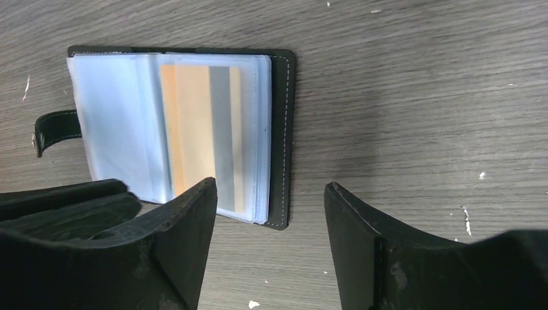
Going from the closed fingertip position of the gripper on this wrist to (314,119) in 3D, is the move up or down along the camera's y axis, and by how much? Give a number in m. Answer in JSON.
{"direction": "up", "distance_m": 0.036}

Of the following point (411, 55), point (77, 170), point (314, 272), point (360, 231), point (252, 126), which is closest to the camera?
point (360, 231)

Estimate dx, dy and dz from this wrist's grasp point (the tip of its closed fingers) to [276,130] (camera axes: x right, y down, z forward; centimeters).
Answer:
(0.3, -3.1, 0.5)

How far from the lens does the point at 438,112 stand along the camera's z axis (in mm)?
129

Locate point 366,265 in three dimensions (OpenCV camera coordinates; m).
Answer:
(0.027, 0.032, 0.082)

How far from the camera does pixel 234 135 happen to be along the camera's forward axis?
0.16m

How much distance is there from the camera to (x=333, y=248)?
0.13 metres

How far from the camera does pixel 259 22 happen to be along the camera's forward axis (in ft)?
0.47

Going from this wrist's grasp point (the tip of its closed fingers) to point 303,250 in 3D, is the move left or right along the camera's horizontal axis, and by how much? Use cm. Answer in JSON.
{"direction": "right", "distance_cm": 2.1}

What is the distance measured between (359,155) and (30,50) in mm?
243

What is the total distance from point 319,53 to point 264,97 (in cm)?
3.5

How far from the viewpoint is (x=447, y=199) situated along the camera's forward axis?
140 millimetres

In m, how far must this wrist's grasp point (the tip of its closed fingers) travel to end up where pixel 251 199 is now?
0.02

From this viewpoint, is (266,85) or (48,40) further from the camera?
(48,40)

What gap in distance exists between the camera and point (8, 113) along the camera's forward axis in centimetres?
23.3

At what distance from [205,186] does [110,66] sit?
0.11 m

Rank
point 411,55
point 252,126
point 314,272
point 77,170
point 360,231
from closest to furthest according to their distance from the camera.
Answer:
point 360,231 < point 411,55 < point 252,126 < point 314,272 < point 77,170

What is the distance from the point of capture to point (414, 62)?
4.96 inches

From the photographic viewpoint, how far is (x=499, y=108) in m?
0.12

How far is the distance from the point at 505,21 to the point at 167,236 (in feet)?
0.49

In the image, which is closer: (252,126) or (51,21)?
(252,126)

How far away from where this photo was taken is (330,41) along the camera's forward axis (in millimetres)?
135

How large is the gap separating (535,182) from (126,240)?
6.49 inches

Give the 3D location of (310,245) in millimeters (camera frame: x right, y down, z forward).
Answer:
(22, 56, 175)

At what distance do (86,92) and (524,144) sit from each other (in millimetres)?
244

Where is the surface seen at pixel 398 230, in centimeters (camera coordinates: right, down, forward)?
(3.6, 2.2, 8.1)

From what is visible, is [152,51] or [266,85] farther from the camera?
[152,51]
